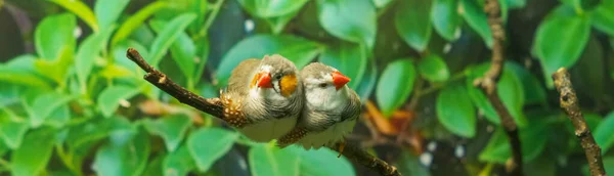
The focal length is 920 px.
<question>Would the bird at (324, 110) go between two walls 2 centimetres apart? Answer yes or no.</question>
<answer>no</answer>
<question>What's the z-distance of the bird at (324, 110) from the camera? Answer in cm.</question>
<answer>approximately 64.6 centimetres</answer>
